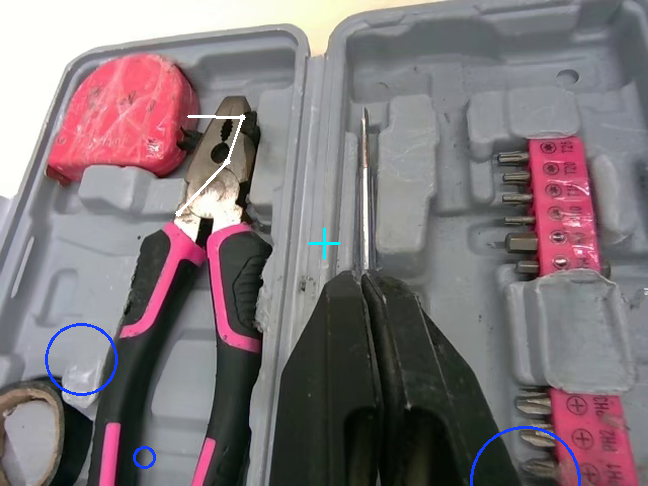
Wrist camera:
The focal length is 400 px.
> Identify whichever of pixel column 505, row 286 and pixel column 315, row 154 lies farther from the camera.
pixel column 315, row 154
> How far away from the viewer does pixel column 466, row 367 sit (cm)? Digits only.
6.4
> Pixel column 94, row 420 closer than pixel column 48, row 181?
Yes.
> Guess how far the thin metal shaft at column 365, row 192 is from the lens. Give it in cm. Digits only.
13.4
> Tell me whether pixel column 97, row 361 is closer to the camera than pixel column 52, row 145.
Yes.
